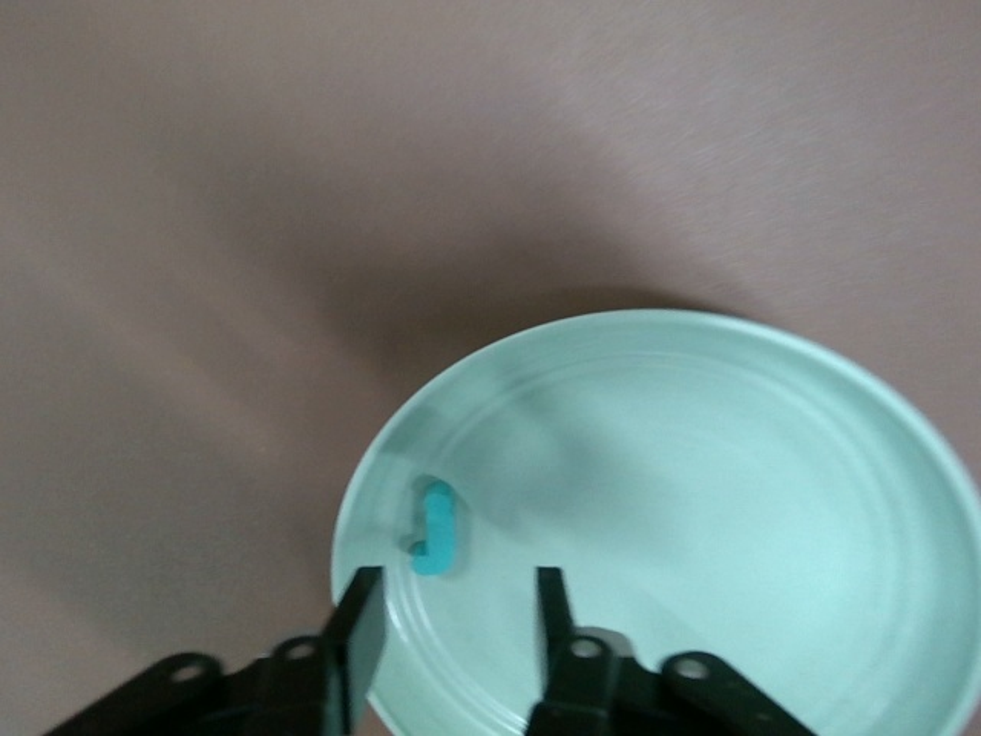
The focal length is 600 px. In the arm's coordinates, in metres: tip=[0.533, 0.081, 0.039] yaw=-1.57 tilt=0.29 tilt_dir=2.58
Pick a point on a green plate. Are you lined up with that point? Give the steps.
Green plate: at (736, 506)
Where the gripper would land: (484, 516)
Gap right in the image ~ 0.082 m
Gap up in the image ~ 0.008 m
Image right, in the arm's axes = (cos(yaw), sin(yaw)) = (cos(-1.57), sin(-1.57)) = (0.001, -1.000)
Image up, in the arm's axes = (-sin(yaw), cos(yaw)) = (1.000, 0.001)
Move = gap right * image right + gap up * image up = 0.082 * (0.001, -1.000) + 0.008 * (1.000, 0.001) = (0.008, -0.082) m
New position = tip + move = (0.533, 0.081) + (0.008, -0.082) = (0.541, -0.001) m
Distance to move = sqrt(0.008**2 + (-0.082)**2) = 0.082 m
Lined up (within 0.02 m)? 0.082 >= 0.02, so no
